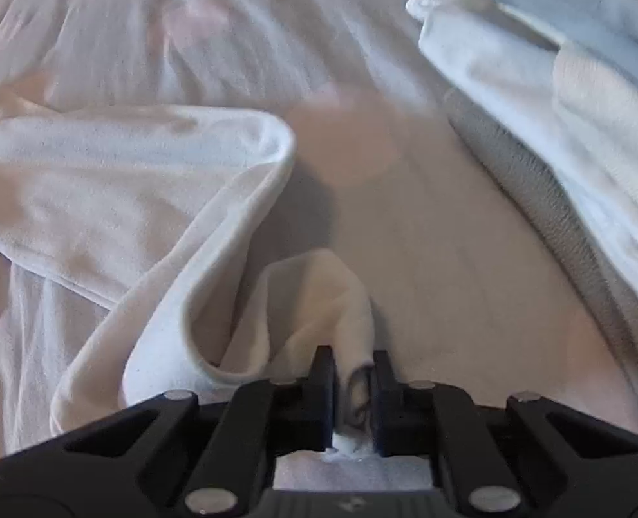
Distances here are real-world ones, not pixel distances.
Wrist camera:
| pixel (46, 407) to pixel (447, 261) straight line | 19.5 cm. |
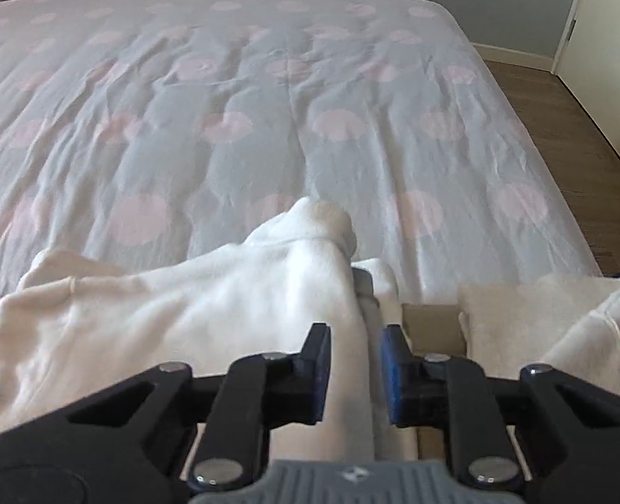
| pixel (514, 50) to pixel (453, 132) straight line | 166.4 cm. |
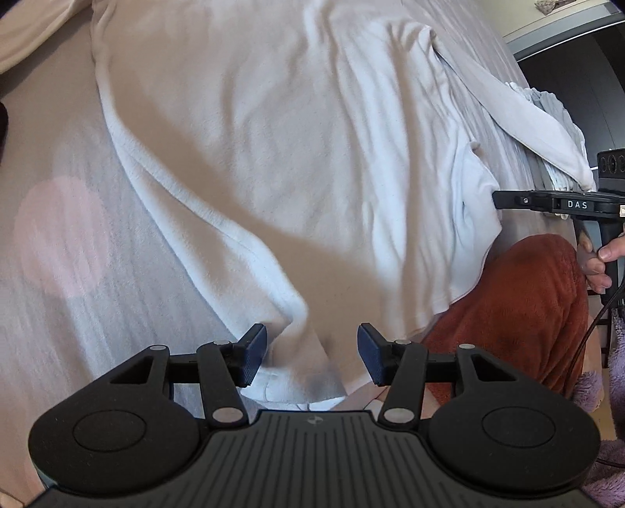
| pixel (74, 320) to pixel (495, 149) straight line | 54.7 cm. |
